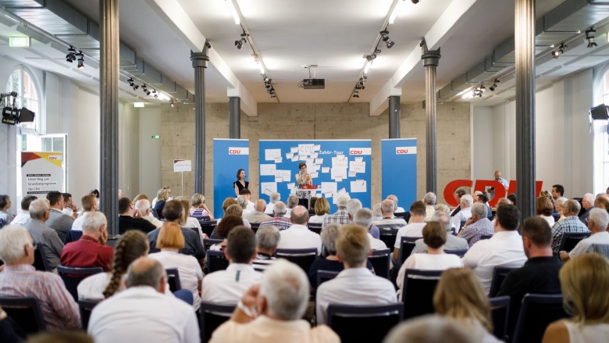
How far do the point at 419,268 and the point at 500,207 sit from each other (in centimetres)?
105

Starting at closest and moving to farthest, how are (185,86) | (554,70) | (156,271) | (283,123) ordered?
(156,271), (554,70), (185,86), (283,123)

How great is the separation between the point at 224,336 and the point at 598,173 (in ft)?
46.1

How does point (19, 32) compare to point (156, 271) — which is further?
point (19, 32)

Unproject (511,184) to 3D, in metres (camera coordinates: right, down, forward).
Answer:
(6.15, 0.40, 15.78)

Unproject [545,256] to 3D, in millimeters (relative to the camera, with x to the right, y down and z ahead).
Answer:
(1516, 536, 3334)

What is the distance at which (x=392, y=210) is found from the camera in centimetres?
706

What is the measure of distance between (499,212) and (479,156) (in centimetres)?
1713

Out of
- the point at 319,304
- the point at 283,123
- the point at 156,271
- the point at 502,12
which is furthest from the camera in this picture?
the point at 283,123

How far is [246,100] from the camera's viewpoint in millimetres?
17766

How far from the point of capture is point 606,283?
2.12 meters

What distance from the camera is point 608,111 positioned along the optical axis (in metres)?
12.6

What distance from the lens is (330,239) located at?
4203 millimetres

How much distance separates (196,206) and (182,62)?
5.75 metres

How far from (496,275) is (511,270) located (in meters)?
0.15

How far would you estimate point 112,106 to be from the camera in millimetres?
6449

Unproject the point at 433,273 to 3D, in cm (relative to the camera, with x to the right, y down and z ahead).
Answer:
(88, 69, 362)

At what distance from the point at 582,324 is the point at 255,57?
445 inches

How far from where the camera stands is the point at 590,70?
13.7 metres

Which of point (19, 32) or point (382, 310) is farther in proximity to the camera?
point (19, 32)

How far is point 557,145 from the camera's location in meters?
15.3

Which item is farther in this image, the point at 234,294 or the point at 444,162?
the point at 444,162

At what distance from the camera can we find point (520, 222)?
6.62m
